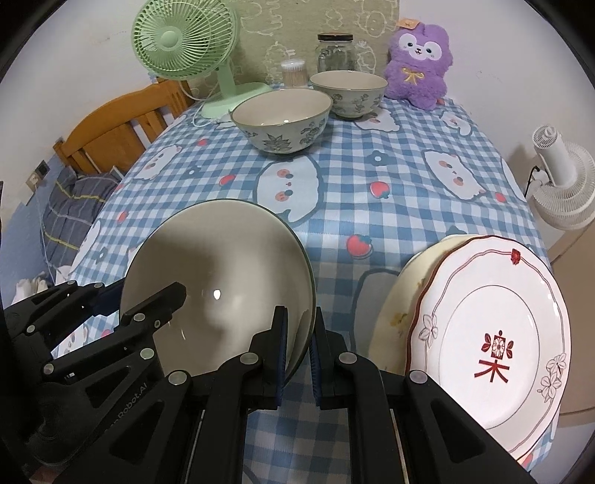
Relative to the camera, is the large cream bowl located at 223,261 farther off than the cream plate located at 398,298?
yes
In this picture, how far from the camera is the surface at 385,246? Report lengths in centimetres.
19.9
Which of the surface at 479,236 and the surface at 278,128 is the camera farther from?
surface at 278,128
How far is the surface at 176,187 located from the cream plate located at 398,298? Report lengths in centimetres.
30.4
Estimate how far from the lens the surface at 347,249 is. Report lengths in centimetres.
20.2
Can you tell if the surface at 243,197 is more than 50 centimetres away from the camera?
no
How far back from the lens is the surface at 354,112? Report lengths in centimetres.
29.2
I want to know how far the surface at 176,187 is from the camera. Report lengths in centimetres.
28.4
